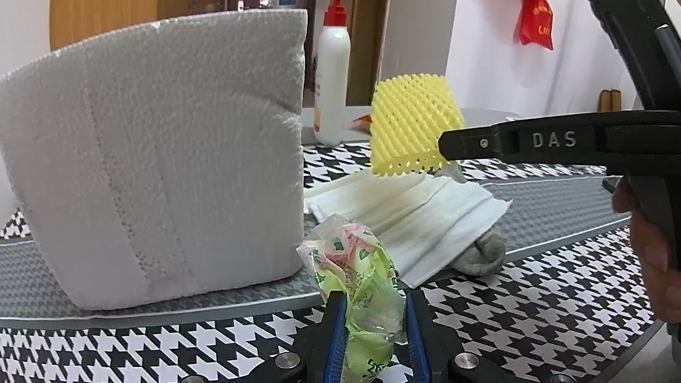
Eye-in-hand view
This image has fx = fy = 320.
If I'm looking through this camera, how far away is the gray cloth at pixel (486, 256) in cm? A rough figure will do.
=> Depth: 22 centimetres.
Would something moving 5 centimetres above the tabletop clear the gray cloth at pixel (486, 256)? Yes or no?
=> yes
